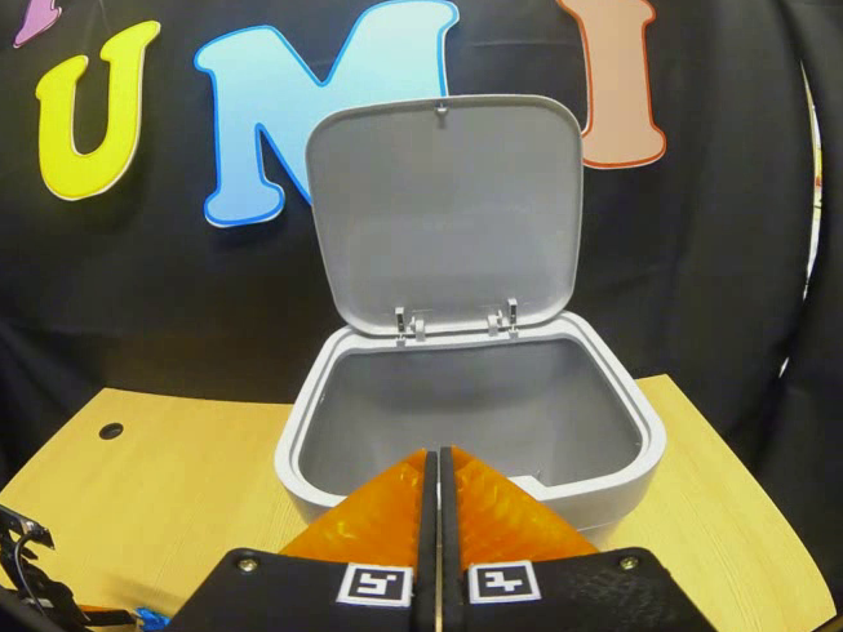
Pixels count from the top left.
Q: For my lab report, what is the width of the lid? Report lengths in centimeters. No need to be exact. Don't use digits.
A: Twenty centimetres.
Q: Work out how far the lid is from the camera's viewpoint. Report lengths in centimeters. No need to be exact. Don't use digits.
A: Twenty-eight centimetres.
